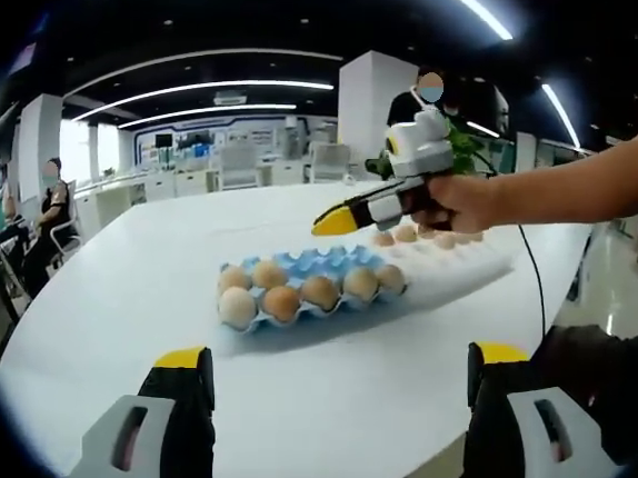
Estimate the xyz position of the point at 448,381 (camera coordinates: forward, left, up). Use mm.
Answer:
(173, -123, -140)

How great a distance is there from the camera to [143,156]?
16.370ft

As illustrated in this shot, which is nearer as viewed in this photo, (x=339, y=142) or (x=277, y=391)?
(x=277, y=391)

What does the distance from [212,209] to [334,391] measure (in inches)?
29.02

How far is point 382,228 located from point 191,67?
188.31 inches

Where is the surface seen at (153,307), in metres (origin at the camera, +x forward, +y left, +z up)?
(0.272, 0.243, -0.099)

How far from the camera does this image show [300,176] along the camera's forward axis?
2811mm

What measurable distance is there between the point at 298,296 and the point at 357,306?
72mm

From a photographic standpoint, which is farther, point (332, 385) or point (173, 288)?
point (173, 288)

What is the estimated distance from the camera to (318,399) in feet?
0.56

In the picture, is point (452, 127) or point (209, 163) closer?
point (452, 127)

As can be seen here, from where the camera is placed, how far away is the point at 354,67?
123.50 inches

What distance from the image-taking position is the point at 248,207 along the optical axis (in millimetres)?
769

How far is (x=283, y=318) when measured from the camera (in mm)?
231

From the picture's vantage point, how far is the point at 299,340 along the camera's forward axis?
24.2 centimetres

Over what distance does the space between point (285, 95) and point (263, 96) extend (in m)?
0.58

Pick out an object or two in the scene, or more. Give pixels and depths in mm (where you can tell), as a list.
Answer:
- white table [140,289]: 306 mm
- white tray [496,262]: 390 mm
- egg tray [329,259]

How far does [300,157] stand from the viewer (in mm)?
3508
